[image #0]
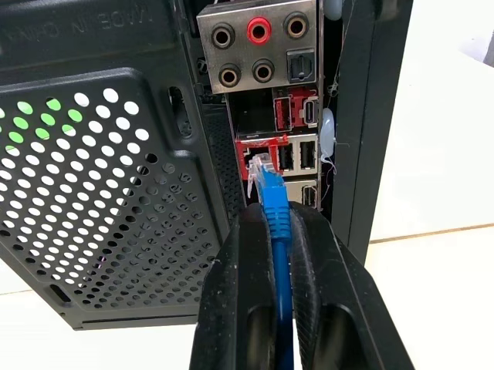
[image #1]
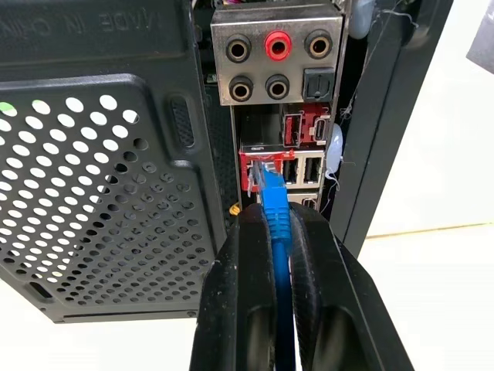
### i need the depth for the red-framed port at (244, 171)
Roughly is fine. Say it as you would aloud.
One hundred nineteen millimetres

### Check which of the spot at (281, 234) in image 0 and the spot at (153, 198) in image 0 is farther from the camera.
The spot at (153, 198) in image 0

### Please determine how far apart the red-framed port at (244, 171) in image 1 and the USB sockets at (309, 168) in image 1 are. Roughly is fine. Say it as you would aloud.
Twenty-six millimetres

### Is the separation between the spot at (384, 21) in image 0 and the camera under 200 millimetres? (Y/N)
Y

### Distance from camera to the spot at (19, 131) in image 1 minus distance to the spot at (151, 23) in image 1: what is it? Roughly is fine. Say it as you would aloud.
Twenty-one millimetres

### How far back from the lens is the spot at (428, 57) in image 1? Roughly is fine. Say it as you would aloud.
Eighty-nine millimetres

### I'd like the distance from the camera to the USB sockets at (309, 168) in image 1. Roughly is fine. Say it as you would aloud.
One hundred twenty millimetres

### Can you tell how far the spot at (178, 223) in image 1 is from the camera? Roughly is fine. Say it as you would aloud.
One hundred thirty-five millimetres

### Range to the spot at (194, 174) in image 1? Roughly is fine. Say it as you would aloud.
One hundred fifteen millimetres

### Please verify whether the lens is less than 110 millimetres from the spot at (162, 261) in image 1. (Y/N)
N

